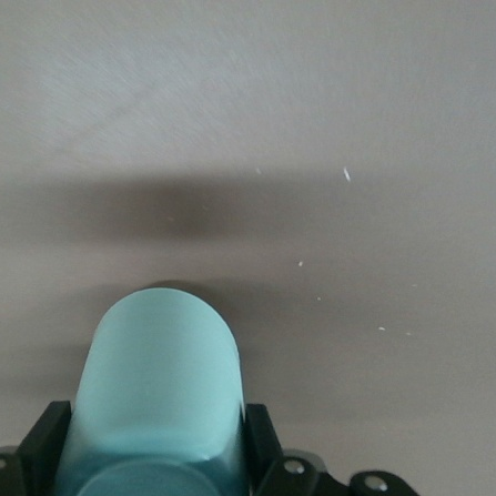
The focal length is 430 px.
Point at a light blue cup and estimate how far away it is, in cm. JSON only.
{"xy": [153, 461], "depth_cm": 11.3}
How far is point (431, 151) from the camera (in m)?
0.19
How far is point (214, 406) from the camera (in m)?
0.13
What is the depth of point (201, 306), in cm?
18.0
